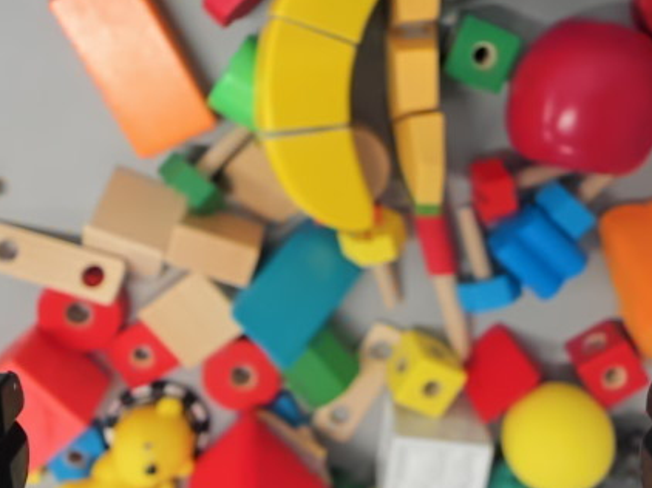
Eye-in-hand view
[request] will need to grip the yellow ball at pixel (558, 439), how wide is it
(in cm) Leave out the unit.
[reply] 5.9
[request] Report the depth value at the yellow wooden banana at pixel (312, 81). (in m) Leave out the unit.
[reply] 0.356
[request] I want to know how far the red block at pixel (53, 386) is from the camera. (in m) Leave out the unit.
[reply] 0.419
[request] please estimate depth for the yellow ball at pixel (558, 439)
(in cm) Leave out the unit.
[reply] 41.2
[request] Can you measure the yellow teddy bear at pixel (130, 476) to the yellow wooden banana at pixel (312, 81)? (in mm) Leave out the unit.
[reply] 245
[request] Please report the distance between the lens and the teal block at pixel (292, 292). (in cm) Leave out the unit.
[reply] 41.7
